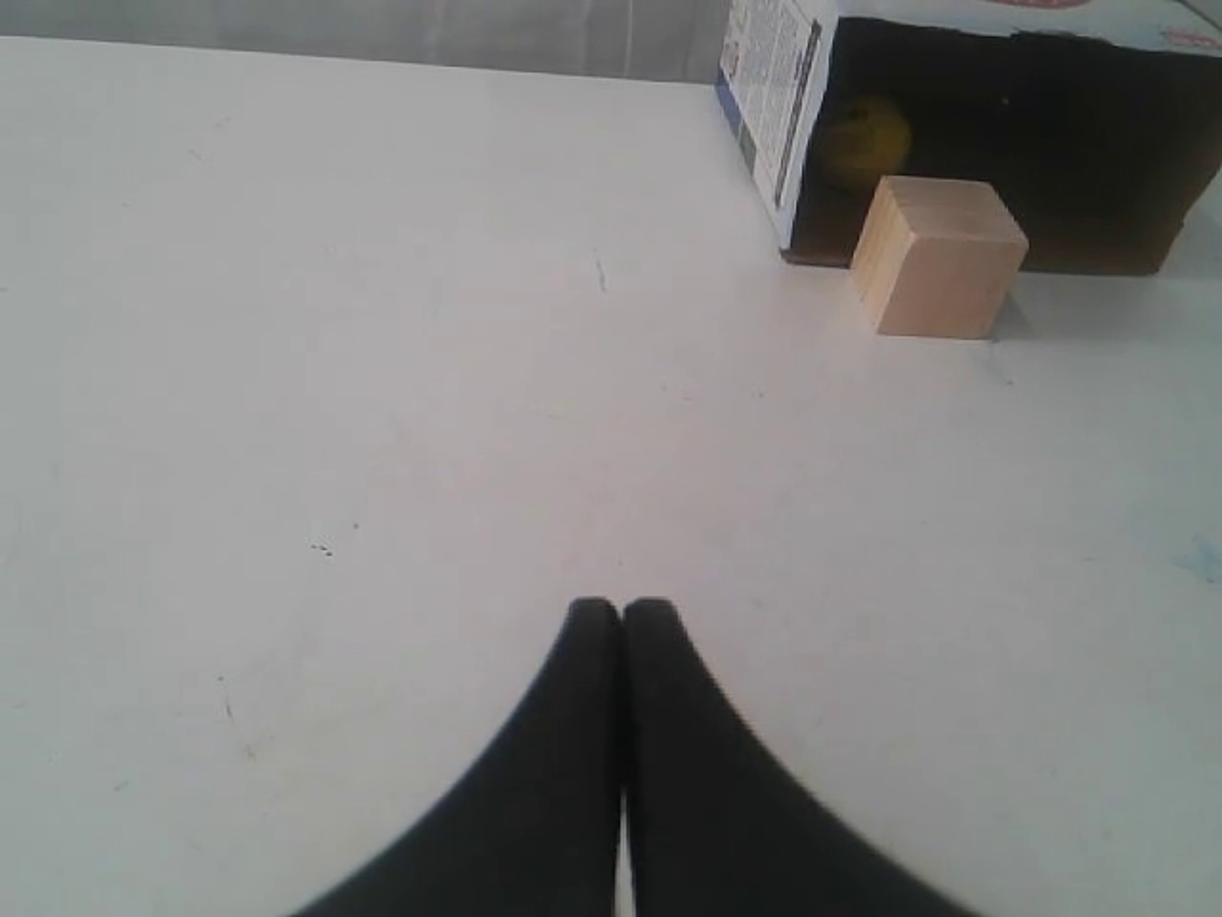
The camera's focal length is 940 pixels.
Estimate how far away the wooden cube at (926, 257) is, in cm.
49.6
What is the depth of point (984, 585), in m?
0.382
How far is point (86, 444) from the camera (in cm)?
38.3
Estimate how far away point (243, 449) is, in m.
0.391
